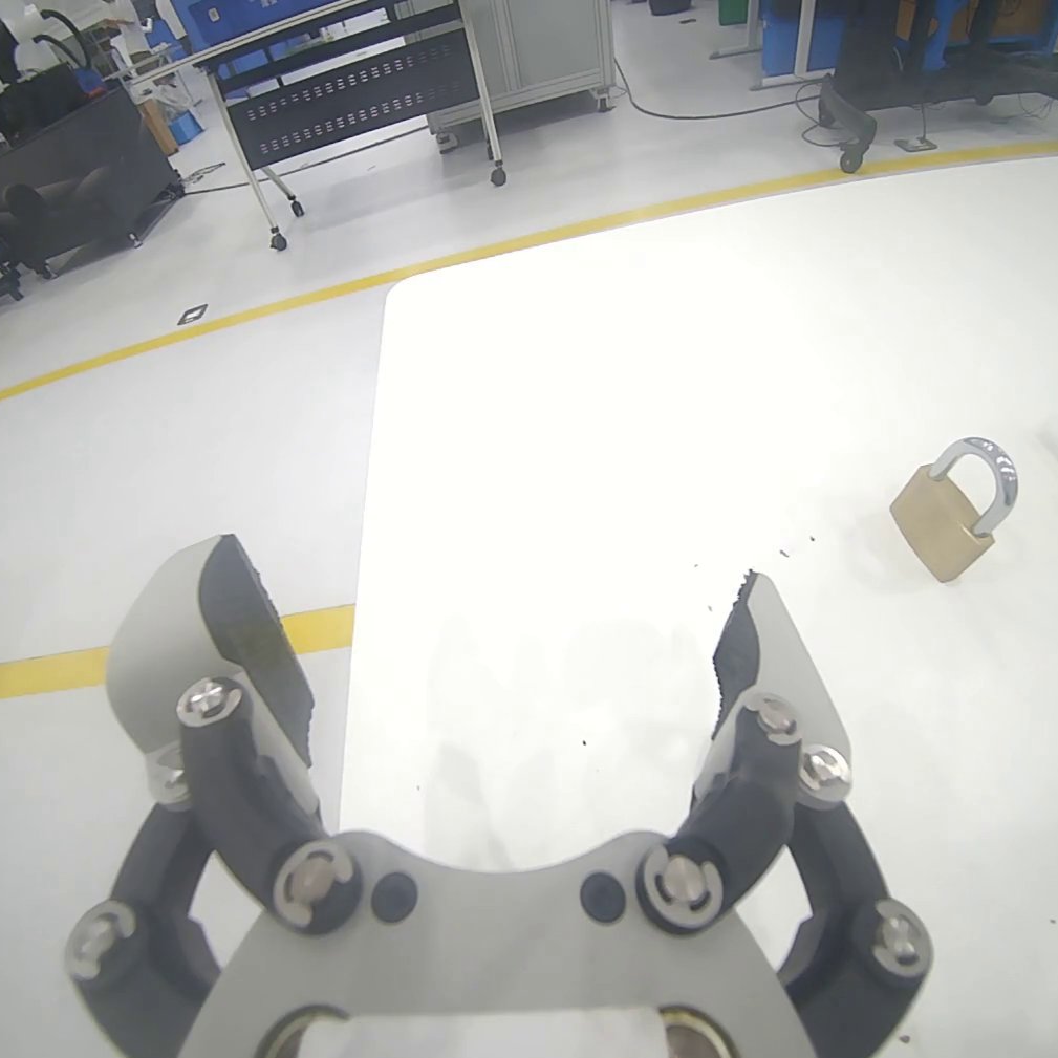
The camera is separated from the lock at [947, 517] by 0.21m.
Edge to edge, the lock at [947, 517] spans 0.06m.
